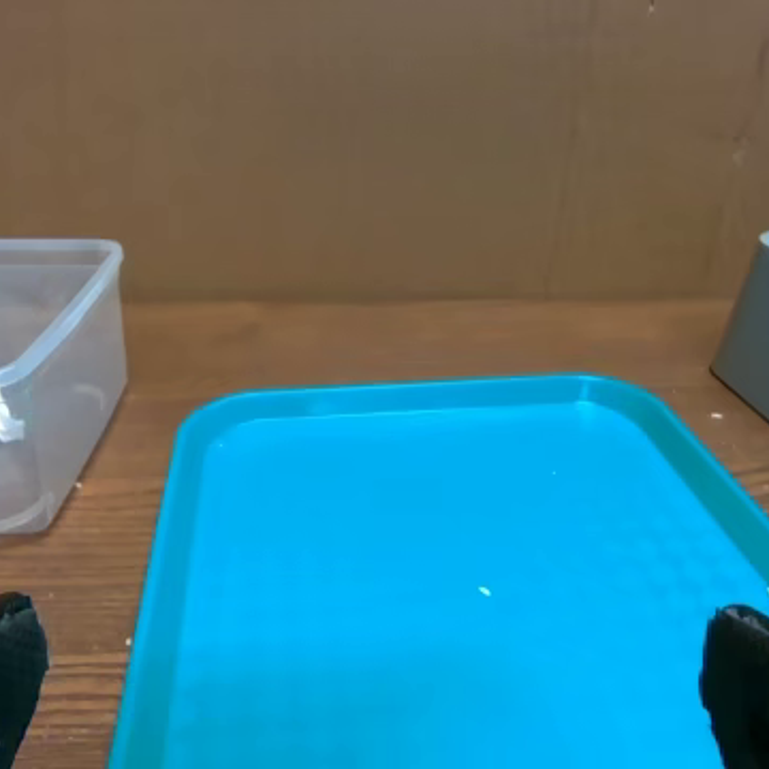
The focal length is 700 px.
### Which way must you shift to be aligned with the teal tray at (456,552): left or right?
right

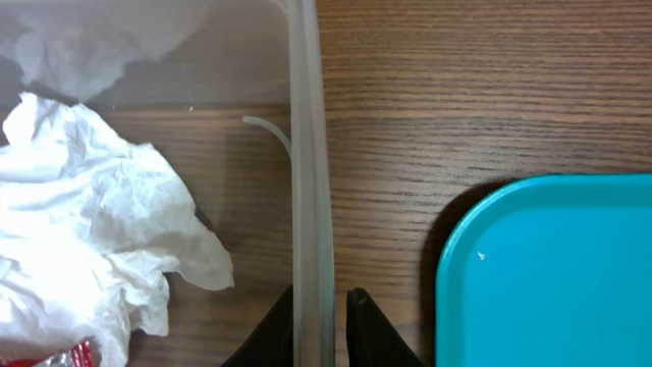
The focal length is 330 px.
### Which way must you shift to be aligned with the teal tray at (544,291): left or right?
right

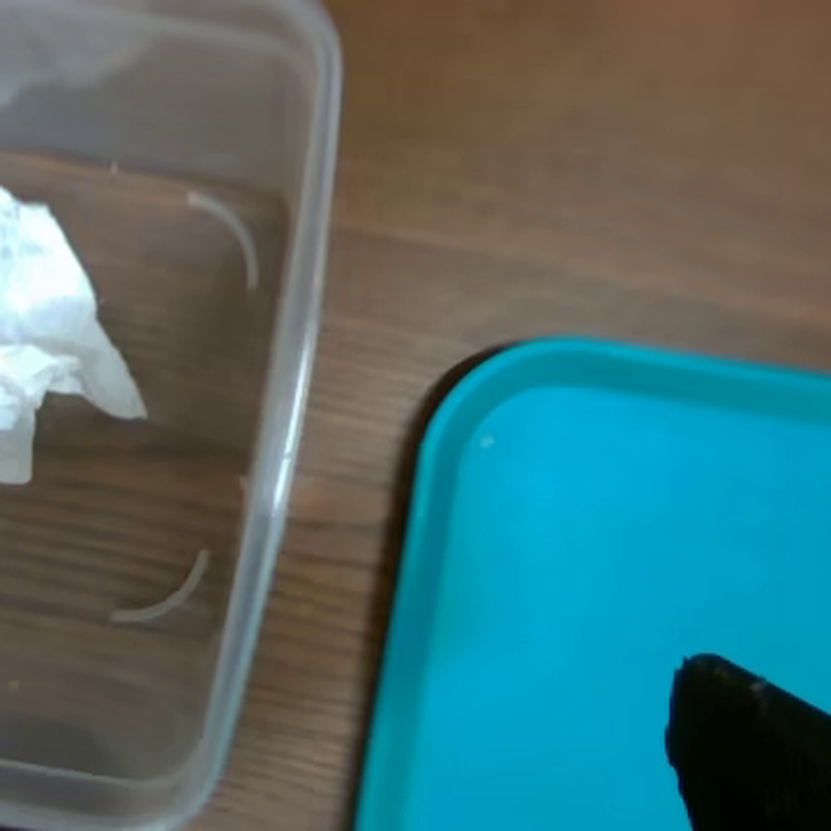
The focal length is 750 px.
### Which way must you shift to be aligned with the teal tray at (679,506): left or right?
right

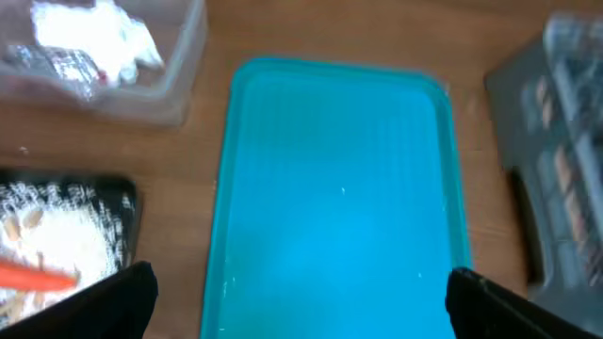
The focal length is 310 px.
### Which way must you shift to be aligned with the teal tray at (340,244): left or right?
right

